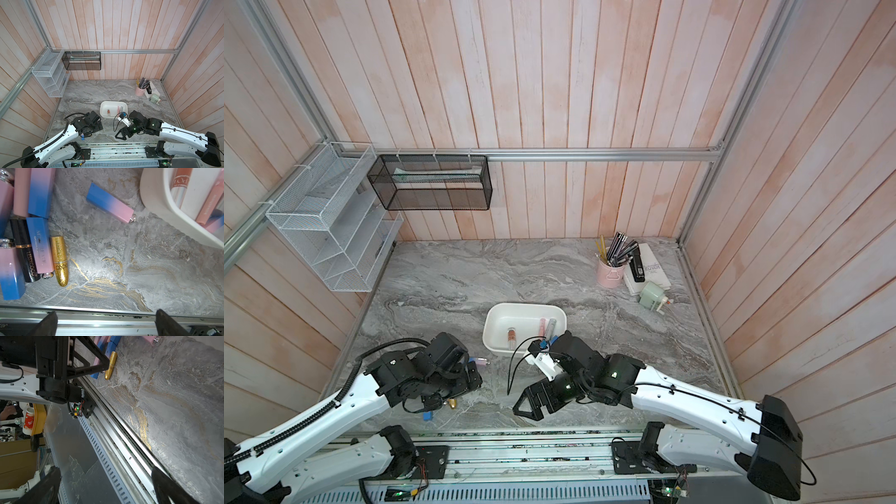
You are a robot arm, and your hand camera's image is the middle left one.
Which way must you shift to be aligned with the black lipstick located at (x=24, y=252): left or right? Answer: left
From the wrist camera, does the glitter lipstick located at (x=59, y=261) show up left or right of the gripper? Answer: left
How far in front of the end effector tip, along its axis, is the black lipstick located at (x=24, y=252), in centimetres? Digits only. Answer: 5.5
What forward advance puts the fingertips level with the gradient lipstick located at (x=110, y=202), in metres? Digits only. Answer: 0.093
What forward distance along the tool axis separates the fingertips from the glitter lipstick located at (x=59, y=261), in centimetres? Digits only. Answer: 6.3
